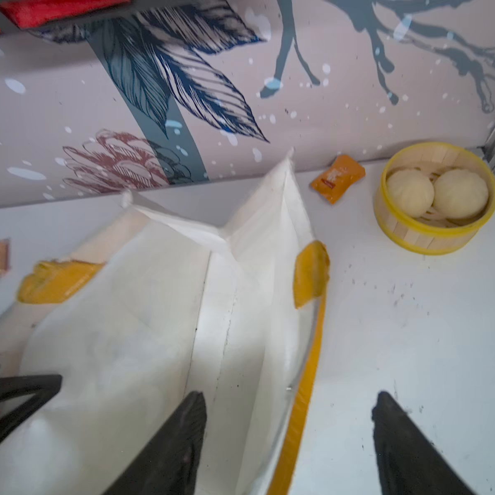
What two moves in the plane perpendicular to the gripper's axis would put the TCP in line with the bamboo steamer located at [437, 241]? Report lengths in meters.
right 0.222 meters, down 0.089 meters
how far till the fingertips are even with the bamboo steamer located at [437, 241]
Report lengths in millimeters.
310 millimeters
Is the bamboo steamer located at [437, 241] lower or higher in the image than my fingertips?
higher
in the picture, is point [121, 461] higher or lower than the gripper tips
lower
